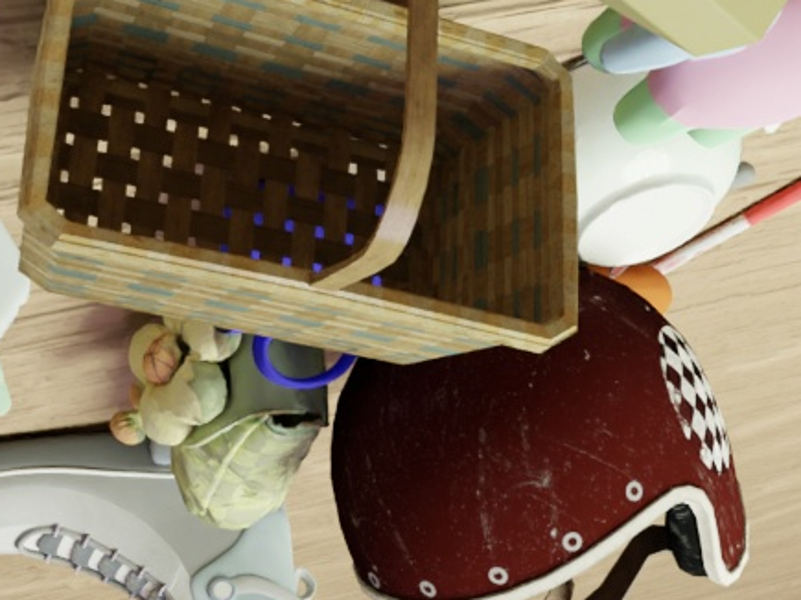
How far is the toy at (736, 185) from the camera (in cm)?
104.1
